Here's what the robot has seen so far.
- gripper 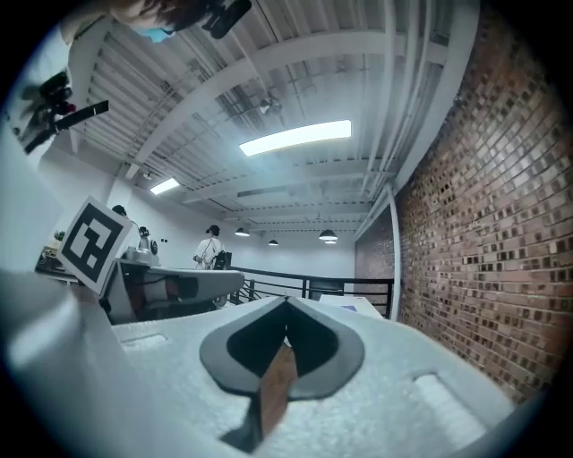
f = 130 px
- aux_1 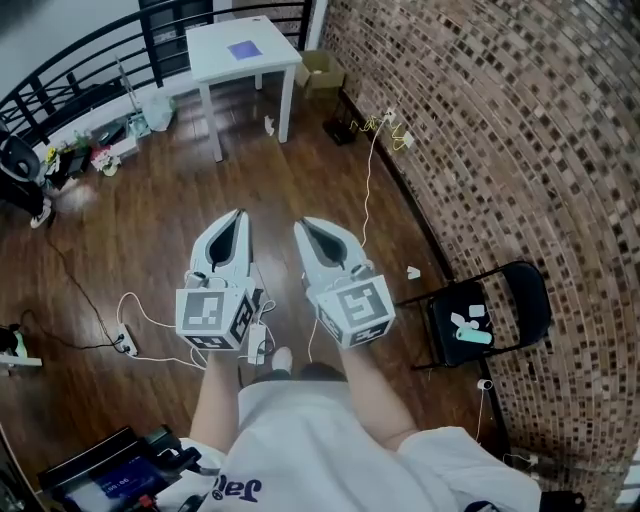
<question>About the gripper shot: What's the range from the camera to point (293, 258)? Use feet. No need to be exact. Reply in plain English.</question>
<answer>Close to 21 ft.</answer>
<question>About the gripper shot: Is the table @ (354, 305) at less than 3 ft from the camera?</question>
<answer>Nope.</answer>
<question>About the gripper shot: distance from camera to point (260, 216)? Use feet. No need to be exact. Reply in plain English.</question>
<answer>Looks like 15 ft.</answer>
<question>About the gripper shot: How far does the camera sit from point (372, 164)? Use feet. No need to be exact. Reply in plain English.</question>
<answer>5 ft, roughly.</answer>
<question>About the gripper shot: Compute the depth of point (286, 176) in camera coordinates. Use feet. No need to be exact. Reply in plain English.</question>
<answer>I'd say 8 ft.</answer>
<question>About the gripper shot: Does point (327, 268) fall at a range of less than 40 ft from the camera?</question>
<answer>Yep.</answer>
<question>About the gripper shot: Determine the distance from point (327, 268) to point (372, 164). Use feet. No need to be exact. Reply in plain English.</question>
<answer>Estimated: 18 ft.</answer>
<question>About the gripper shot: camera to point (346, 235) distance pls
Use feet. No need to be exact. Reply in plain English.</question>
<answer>It's about 20 ft away.</answer>
